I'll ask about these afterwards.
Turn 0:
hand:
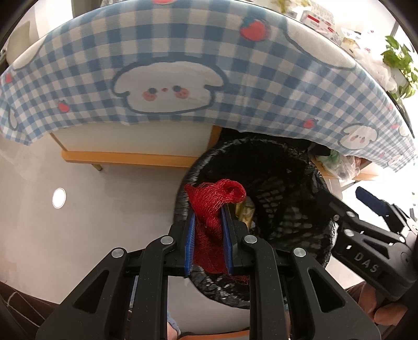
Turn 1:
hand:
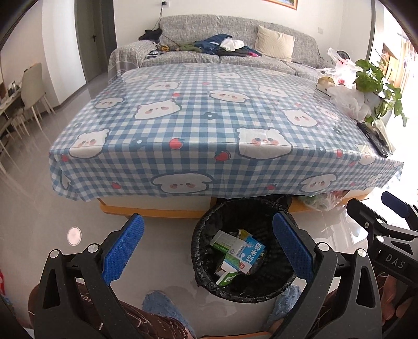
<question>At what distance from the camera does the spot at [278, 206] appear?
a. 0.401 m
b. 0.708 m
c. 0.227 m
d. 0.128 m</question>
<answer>a</answer>
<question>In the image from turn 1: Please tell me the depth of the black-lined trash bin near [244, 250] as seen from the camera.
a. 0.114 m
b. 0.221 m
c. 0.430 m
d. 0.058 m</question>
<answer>c</answer>
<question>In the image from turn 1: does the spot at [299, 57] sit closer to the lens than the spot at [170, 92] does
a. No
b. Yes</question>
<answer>a</answer>
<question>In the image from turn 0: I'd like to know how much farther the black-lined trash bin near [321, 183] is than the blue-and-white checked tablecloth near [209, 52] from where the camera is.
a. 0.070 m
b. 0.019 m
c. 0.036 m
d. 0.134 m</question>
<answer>d</answer>
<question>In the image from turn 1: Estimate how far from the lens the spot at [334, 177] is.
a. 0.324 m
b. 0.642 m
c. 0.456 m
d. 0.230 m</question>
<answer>a</answer>
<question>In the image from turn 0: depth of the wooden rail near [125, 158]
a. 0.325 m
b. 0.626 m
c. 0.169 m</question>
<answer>a</answer>
